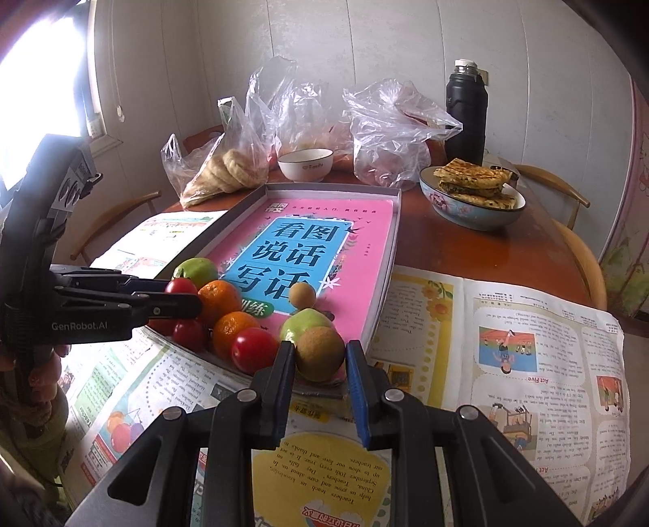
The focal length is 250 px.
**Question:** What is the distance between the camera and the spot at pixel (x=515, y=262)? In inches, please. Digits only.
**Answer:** 10

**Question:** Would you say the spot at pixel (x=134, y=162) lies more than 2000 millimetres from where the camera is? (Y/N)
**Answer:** N

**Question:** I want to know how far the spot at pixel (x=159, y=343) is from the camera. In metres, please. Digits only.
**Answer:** 0.21

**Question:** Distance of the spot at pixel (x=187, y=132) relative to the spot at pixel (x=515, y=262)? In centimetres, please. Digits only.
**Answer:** 148

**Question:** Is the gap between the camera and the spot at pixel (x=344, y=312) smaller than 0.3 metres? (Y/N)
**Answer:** Y

